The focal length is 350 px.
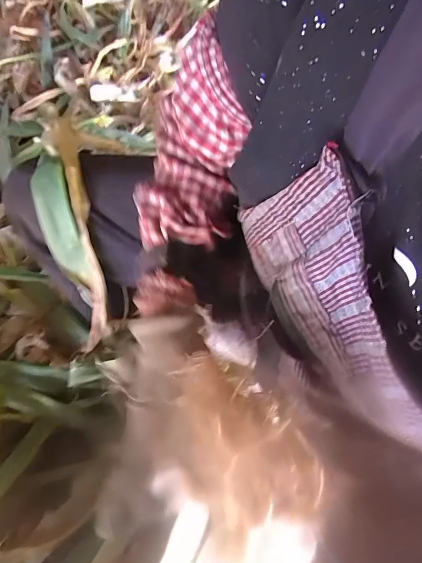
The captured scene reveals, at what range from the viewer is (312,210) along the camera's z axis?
0.729ft

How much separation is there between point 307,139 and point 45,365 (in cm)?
48.1

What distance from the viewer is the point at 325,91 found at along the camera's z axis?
181 mm

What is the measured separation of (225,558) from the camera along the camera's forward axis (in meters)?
0.187

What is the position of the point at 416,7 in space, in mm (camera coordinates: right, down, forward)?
(84, -113, 144)

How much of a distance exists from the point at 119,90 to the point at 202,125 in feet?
2.667

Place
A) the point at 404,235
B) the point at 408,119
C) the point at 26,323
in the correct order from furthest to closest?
1. the point at 26,323
2. the point at 404,235
3. the point at 408,119

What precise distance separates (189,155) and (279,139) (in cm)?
12.3

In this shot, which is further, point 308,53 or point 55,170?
point 55,170

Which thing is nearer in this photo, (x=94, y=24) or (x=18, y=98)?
(x=18, y=98)

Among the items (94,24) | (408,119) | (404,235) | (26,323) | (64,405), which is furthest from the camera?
(94,24)

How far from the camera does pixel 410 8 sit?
0.145 meters

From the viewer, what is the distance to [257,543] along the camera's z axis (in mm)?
182

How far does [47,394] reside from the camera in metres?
0.506

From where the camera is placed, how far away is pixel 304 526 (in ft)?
0.575

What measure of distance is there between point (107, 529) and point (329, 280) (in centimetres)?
23.4

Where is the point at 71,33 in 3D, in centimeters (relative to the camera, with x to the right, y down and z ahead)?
(-48.3, -86.1, 121.7)

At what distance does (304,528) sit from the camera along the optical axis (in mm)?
175

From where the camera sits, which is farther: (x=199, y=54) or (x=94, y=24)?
(x=94, y=24)

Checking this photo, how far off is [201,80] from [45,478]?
1.758 feet

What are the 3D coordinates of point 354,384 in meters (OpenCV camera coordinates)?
(0.098, 0.070, 0.238)

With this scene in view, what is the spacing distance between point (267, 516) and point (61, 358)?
16.59 inches

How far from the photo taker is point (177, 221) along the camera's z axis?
0.302 metres
